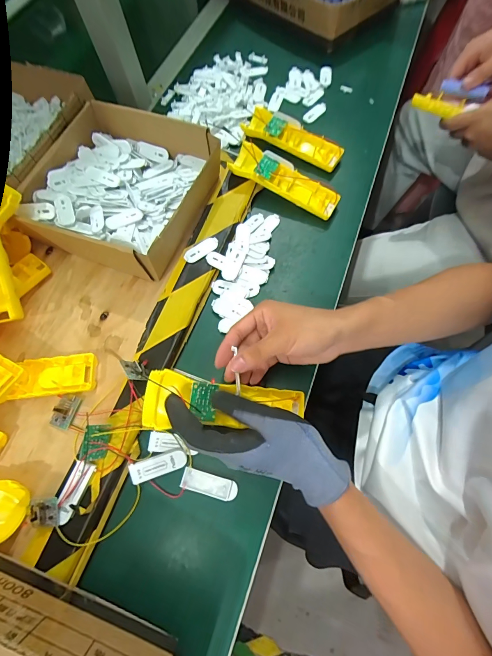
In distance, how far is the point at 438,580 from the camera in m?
0.273

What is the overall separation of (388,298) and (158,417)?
0.271 meters

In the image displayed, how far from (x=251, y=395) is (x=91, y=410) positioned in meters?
0.181

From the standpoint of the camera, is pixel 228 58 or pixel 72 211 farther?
pixel 228 58

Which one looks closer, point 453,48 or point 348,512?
point 348,512

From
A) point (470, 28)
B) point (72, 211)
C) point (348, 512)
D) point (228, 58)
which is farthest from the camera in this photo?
point (470, 28)

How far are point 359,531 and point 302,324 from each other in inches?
7.49

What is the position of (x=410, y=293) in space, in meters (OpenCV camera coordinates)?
(0.188, -0.039, 0.355)

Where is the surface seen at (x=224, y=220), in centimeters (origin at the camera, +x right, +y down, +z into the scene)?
(-3.0, -15.2, 44.0)

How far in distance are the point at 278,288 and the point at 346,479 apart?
0.234 metres

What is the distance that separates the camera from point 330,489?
284 mm

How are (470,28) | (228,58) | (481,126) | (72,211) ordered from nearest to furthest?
1. (72,211)
2. (481,126)
3. (228,58)
4. (470,28)

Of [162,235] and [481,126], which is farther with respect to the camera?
[481,126]

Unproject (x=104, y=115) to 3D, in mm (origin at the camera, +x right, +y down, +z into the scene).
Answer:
(-203, -307, 446)

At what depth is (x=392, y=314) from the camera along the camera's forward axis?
34.0 cm

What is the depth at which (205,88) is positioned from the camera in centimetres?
54.9

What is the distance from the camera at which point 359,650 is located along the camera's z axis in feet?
2.737

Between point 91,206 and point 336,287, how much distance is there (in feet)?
1.116

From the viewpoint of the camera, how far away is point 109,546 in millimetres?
317

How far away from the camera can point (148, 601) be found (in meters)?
0.306

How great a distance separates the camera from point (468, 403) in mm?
314

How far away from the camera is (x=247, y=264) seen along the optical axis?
41.6 centimetres

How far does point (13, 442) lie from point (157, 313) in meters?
0.210
